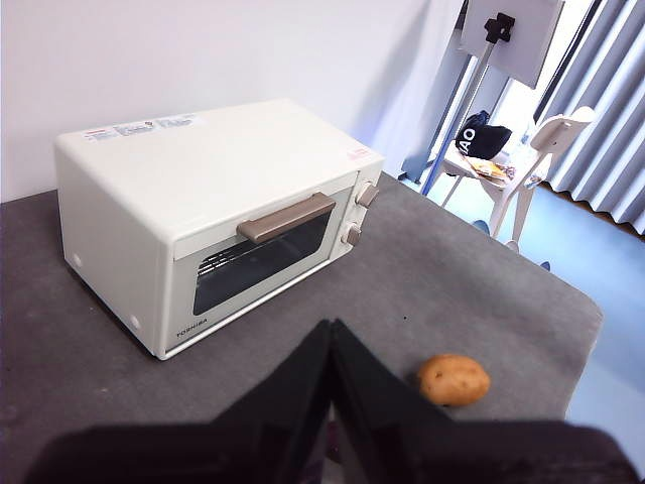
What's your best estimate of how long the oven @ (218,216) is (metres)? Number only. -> 0.406
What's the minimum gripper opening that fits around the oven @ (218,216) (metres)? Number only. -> 0.272
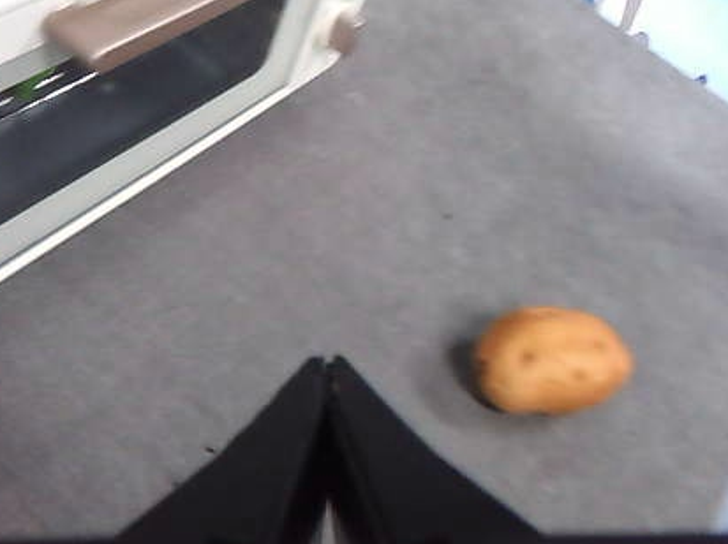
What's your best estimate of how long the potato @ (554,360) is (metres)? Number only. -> 0.095
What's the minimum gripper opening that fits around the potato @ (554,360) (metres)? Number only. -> 0.062
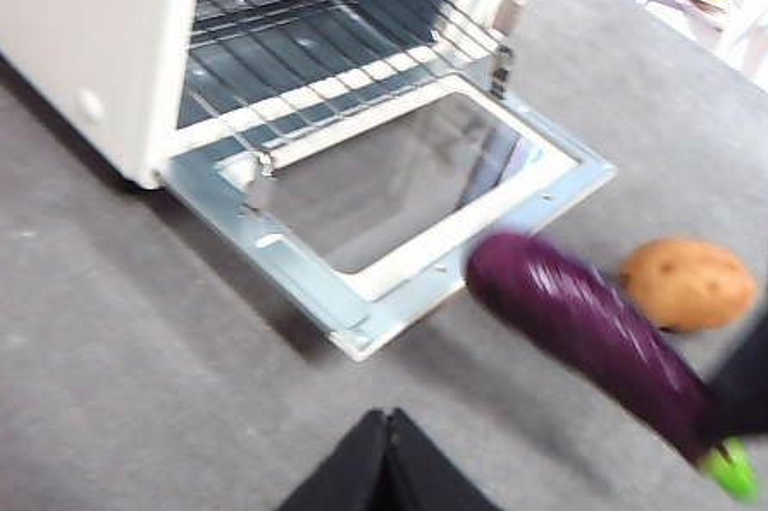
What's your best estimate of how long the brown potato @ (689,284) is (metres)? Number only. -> 0.087
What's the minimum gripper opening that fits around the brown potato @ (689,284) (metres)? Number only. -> 0.060
